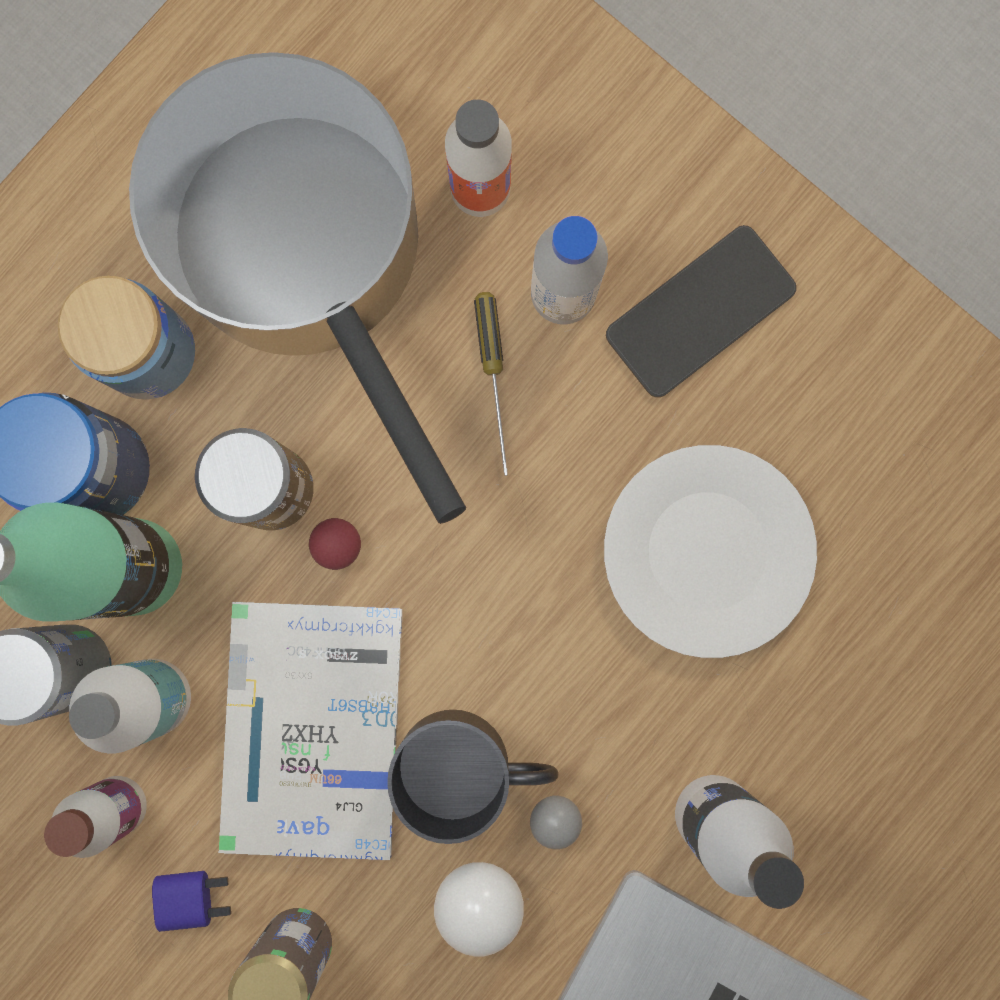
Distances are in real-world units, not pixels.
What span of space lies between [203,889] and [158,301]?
1.440 feet

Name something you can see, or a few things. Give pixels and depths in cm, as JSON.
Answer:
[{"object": "can", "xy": [45, 669], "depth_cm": 87.3}]

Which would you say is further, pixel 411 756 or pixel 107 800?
pixel 411 756

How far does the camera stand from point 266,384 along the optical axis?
1010 mm

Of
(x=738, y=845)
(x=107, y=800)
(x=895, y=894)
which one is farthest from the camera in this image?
(x=895, y=894)

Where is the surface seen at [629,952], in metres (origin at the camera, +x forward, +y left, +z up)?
(0.968, -0.098, -0.342)

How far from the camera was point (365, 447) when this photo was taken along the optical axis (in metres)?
1.007

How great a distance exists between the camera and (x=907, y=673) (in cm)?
99.4

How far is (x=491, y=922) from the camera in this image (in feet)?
3.008

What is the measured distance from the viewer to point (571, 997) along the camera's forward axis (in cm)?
96.5

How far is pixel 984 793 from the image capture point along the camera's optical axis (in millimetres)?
988

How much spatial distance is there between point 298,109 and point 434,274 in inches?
6.54

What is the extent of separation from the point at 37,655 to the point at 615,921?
0.466 meters

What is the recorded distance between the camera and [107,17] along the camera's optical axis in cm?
198.5

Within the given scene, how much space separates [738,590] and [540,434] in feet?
0.644

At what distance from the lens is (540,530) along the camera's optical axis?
1002 millimetres

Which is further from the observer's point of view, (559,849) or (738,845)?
(559,849)

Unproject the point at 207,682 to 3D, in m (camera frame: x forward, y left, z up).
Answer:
(0.994, 0.227, -0.142)
